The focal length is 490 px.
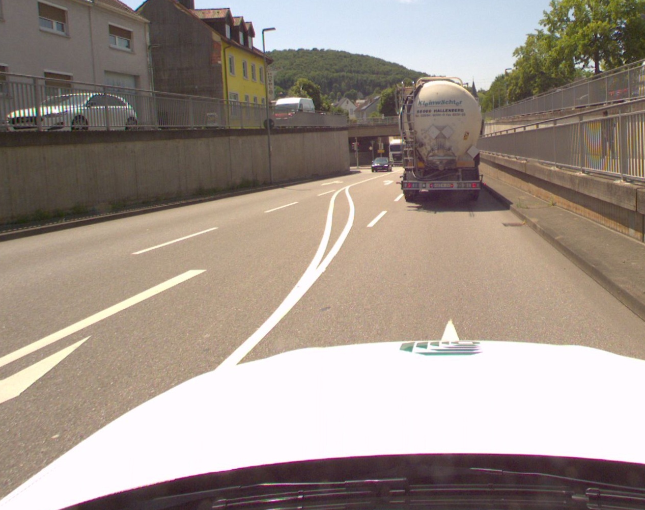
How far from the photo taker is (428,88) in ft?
44.3

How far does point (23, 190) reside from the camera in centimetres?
1312

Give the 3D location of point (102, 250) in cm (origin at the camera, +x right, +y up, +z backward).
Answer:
(-358, 17, -959)

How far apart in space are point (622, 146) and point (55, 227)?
38.9 feet

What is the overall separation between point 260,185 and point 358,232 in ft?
55.0

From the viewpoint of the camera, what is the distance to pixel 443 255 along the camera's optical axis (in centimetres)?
747

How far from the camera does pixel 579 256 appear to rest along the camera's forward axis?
6.26m

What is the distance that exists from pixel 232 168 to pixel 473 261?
1831 centimetres

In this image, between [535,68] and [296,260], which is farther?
[535,68]

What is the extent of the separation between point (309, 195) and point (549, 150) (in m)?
10.2

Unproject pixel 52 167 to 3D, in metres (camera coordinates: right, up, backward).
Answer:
(-6.49, 2.27, -13.92)

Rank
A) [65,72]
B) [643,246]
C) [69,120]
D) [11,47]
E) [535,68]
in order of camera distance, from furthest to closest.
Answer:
[535,68] > [65,72] > [11,47] > [69,120] > [643,246]

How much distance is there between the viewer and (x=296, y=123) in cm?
3326

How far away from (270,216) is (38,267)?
6.01m

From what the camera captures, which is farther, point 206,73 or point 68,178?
point 206,73

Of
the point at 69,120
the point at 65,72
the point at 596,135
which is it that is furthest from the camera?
the point at 65,72

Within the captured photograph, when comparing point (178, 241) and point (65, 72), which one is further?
point (65, 72)

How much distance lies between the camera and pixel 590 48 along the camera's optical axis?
22754 millimetres

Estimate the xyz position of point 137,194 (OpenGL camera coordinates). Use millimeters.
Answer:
(-5620, 2024, -17272)

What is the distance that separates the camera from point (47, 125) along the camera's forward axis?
15449 mm

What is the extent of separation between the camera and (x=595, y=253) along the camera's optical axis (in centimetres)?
626

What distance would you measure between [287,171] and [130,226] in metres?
19.4

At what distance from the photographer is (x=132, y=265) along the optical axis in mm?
8152
